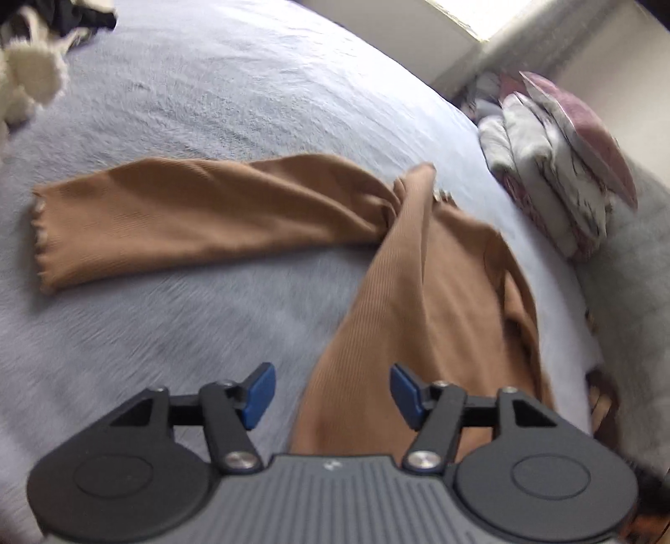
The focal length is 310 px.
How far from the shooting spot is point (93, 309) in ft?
0.497

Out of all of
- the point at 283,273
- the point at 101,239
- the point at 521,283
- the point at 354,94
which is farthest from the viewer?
the point at 354,94

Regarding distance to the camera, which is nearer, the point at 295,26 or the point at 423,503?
the point at 423,503

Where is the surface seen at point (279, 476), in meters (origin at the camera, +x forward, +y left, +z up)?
(0.054, 0.010, -0.036)

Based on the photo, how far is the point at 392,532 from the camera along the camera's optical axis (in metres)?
0.040

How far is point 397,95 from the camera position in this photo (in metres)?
0.740

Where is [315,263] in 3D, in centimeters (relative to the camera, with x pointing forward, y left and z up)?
(26.7, 1.4, 2.6)

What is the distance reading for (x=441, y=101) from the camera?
1.103m

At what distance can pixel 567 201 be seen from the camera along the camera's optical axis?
30.73 inches

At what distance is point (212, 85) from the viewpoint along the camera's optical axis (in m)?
0.317

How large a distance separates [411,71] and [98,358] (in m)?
2.637

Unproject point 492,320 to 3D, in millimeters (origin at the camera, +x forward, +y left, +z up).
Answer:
(382, -216, -36)

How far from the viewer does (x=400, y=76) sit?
3.097 feet

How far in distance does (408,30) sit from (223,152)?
241.0cm

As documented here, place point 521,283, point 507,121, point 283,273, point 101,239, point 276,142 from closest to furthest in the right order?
point 101,239 → point 283,273 → point 276,142 → point 521,283 → point 507,121

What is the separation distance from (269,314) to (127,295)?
0.100 metres

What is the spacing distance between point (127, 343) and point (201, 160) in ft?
0.529

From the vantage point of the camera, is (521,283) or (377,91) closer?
(521,283)

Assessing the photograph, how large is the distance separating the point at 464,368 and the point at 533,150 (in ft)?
2.819

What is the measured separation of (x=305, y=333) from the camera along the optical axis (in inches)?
9.00

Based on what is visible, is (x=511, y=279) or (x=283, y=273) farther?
(x=511, y=279)

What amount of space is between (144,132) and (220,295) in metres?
0.186

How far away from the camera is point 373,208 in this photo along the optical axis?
12.88 inches
